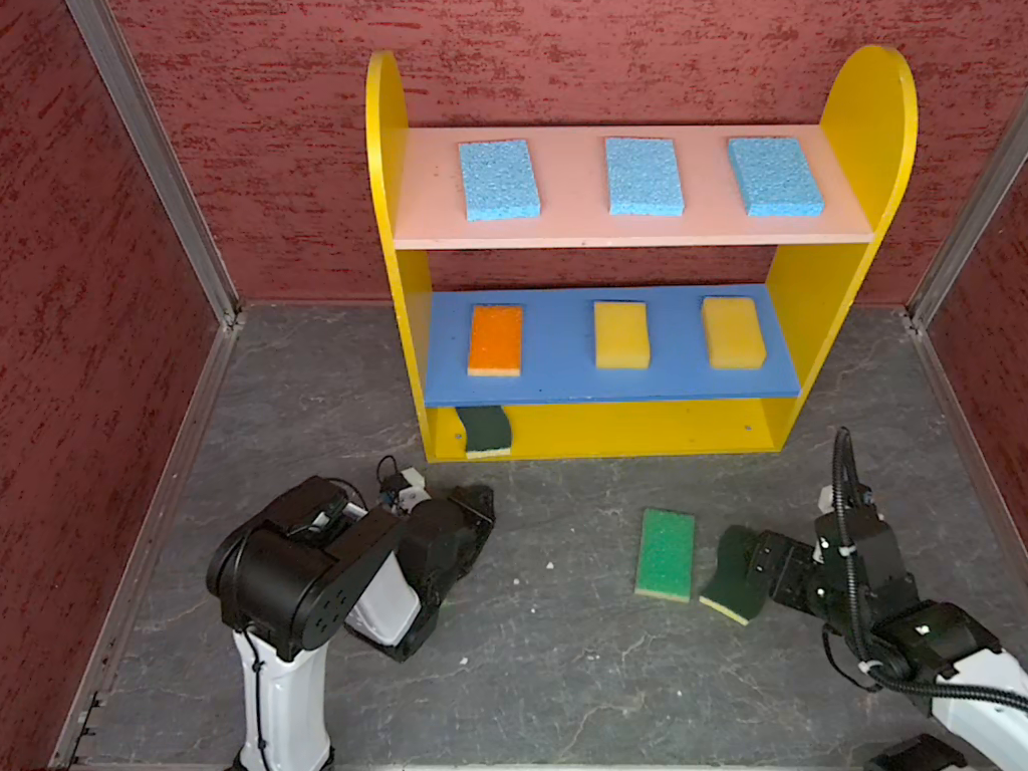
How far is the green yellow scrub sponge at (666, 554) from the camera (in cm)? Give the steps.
True span ~ 11.6 cm
Endpoints: (662, 598), (671, 511)
Span in the image = sqrt((671 - 662)**2 + (598 - 511)**2) = 87 px
Focal length ~ 730 px
Distance = focal length * true span / span in the image = 730 * 11.6 / 87 = 97.3 cm
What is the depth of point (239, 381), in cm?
115.0
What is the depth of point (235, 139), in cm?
103.2
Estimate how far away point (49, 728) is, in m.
0.843
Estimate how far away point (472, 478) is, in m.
1.032
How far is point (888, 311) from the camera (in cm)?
123.8
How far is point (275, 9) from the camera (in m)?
0.888
